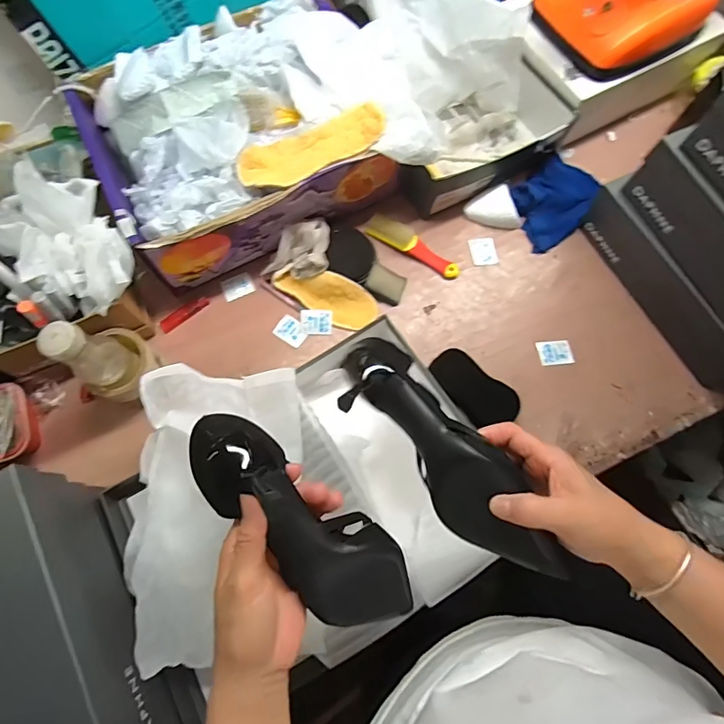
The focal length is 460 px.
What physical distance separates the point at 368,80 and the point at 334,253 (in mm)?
229

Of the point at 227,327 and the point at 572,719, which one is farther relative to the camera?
the point at 227,327

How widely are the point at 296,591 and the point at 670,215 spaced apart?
0.61m

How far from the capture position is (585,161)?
78.5 cm

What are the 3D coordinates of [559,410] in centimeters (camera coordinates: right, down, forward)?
(27.2, 6.5, 66.6)

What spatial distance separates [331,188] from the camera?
62.2 cm

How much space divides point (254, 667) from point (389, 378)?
232mm

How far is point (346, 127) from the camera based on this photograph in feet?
1.94

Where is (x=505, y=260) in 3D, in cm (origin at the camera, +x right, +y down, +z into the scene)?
(21.9, -15.9, 72.4)

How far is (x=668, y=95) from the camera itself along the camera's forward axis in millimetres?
804

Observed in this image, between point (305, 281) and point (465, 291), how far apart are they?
242 mm

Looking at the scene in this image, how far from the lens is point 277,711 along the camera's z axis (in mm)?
320

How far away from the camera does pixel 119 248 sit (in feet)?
1.74

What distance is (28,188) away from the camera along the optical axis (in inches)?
20.27

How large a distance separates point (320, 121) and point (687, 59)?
0.61m

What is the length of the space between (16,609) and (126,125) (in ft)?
1.95

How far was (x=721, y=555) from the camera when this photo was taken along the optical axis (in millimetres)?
913

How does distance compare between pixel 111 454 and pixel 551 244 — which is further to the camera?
pixel 551 244

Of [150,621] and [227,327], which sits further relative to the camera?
[227,327]

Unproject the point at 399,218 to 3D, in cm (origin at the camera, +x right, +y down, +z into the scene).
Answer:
(5.7, -23.0, 73.1)

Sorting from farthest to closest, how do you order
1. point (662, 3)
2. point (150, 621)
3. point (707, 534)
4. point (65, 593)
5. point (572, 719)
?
point (707, 534)
point (662, 3)
point (150, 621)
point (65, 593)
point (572, 719)

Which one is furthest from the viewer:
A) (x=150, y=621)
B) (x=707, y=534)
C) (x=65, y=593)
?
(x=707, y=534)

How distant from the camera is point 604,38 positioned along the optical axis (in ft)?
2.12
